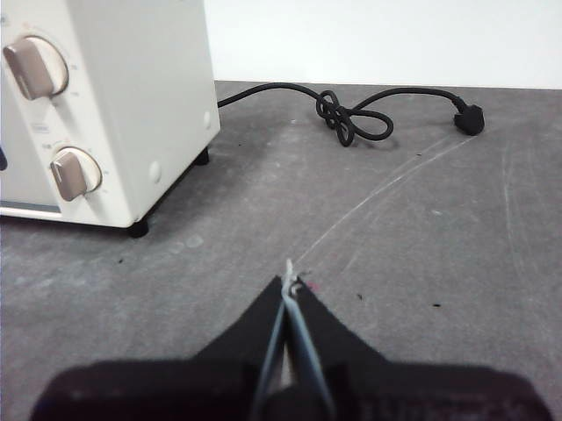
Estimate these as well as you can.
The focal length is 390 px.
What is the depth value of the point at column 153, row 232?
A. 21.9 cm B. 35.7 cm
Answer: B
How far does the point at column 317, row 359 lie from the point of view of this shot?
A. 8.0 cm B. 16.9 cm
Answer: A
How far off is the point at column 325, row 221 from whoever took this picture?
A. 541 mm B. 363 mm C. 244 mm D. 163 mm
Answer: B
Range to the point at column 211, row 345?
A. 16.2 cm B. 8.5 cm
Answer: B
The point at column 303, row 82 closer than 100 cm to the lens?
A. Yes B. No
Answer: A
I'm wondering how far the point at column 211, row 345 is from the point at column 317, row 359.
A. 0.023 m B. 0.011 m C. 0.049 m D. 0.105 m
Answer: A
